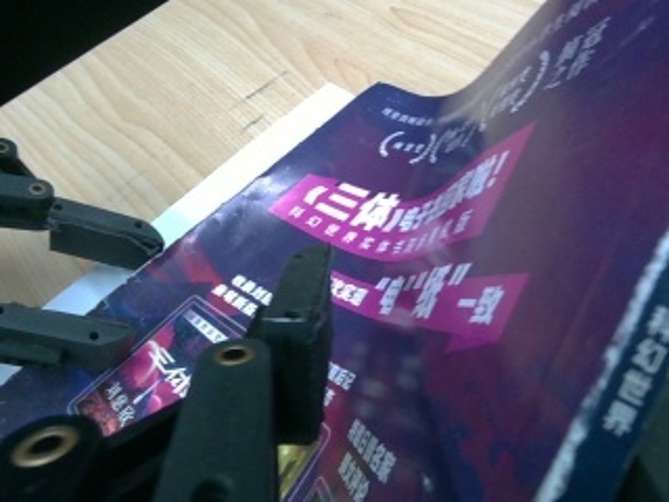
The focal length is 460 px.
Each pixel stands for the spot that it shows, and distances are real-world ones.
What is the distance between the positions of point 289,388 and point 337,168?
0.426 ft

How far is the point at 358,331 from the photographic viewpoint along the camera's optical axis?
0.148 meters

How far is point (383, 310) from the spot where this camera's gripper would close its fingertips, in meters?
0.036

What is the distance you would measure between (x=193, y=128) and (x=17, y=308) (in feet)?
0.500

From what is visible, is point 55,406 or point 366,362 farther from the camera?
point 55,406

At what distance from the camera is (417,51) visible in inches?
10.09

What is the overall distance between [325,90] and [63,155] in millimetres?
168

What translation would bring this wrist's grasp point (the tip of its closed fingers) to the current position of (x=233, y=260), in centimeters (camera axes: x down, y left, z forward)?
(-0.3, 5.4, 6.8)

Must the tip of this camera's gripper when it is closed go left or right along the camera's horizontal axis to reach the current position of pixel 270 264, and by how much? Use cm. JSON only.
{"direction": "left", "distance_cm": 3.9}

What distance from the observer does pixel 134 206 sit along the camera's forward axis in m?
0.242

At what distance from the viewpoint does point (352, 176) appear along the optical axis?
189 mm

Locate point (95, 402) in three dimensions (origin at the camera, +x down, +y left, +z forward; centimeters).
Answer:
(5.1, 8.1, 15.8)

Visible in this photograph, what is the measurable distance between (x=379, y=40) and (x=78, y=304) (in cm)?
21.2

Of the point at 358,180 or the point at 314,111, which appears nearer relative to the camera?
the point at 358,180

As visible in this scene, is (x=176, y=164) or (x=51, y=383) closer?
(x=51, y=383)

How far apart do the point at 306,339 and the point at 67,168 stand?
0.843 ft

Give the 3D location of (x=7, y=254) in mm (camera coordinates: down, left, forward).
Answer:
(2, 168, 242)

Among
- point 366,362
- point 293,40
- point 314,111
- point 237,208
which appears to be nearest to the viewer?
point 366,362

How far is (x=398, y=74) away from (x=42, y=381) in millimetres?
218

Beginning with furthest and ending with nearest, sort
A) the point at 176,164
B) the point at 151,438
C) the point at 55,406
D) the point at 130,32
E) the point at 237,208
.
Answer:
1. the point at 130,32
2. the point at 176,164
3. the point at 237,208
4. the point at 55,406
5. the point at 151,438

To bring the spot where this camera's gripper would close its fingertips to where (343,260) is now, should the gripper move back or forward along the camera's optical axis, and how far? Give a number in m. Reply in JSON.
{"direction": "forward", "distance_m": 0.058}

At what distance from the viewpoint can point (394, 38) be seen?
0.875 feet

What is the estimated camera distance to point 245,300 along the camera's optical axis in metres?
0.170

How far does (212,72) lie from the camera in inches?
11.39

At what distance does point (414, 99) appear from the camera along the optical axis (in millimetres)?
202

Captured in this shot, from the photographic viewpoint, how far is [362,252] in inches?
6.64

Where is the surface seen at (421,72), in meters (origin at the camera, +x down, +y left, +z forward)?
(-0.098, -0.048, 0.246)
